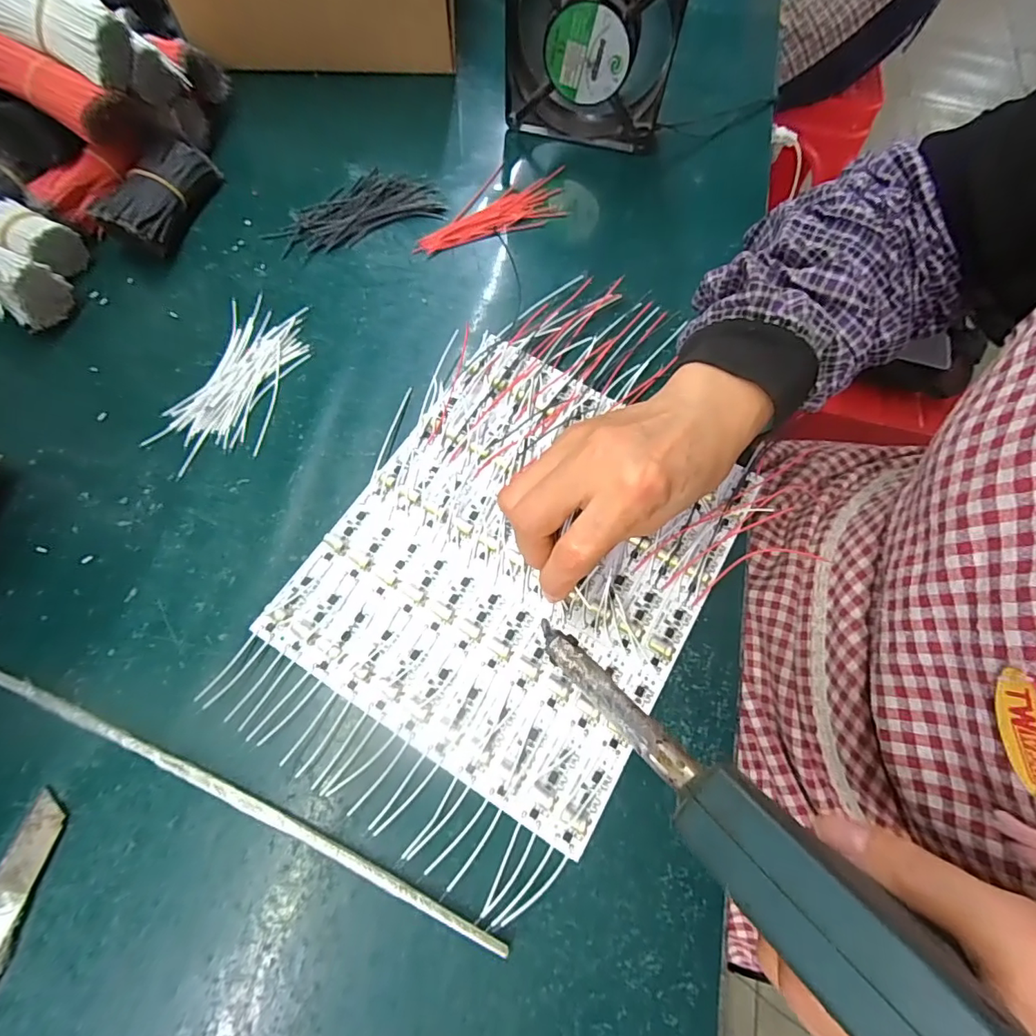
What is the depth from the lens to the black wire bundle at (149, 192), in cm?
36.0
